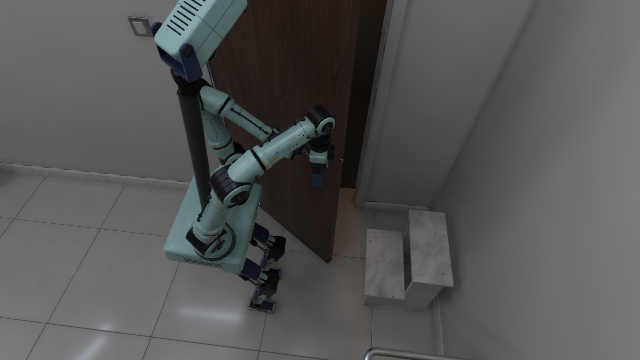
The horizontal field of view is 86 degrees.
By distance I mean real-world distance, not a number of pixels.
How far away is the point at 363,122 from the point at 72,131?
2.073 metres

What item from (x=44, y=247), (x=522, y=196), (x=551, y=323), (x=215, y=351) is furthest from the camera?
(x=44, y=247)

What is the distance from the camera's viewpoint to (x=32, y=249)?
2189 millimetres

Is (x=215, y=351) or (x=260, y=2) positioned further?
(x=215, y=351)

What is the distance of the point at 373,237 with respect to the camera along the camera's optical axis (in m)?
2.006

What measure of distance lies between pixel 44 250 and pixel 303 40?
7.254 feet

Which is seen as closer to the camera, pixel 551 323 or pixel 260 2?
pixel 551 323

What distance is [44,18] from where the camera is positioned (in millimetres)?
1513

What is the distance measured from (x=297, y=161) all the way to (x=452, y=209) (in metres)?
0.916

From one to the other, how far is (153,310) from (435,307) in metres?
1.614

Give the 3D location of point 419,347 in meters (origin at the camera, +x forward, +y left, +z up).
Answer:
(1.886, -0.544, -0.916)

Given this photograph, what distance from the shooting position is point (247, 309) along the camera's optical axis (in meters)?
1.990

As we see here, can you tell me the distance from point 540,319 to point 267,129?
102.2cm

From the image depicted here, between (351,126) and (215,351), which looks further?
(351,126)

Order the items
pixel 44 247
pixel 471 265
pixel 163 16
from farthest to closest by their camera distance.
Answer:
pixel 44 247
pixel 471 265
pixel 163 16

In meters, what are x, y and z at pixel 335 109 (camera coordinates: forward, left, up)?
(1.173, -0.053, 0.240)

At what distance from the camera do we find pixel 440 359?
1002 millimetres

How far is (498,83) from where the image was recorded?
147.4 centimetres

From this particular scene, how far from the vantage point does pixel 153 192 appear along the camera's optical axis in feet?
8.104

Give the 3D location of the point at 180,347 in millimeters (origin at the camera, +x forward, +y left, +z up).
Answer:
(1863, 754, -905)

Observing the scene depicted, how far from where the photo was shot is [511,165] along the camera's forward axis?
4.235 feet

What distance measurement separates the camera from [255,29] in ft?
3.961

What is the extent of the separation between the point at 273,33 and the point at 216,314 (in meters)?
1.562
